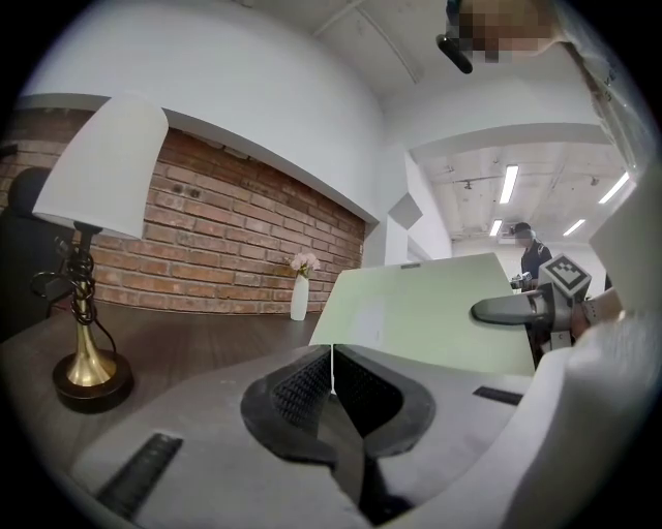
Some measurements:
Quick one: depth of the point at (x=443, y=166)? No need to be exact.
2.12 metres
How far does the camera sit from the point at (x=241, y=182)? No need to be exact.
0.59 metres
What's the distance from my viewpoint to the point at (x=364, y=147)? No need to be exact.
1.03 metres
Is it more than 0.6 metres from the camera to the point at (x=366, y=135)?
yes
What depth would a depth sensor at the camera report for the point at (x=363, y=154)? No need to be exact.
1.01 metres
